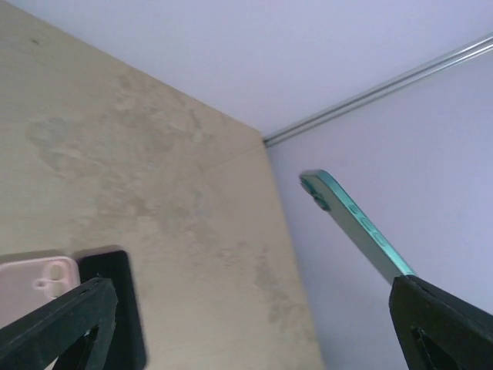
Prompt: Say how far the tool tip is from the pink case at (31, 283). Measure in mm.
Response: around 297 mm

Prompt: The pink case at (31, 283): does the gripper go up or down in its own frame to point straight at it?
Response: down

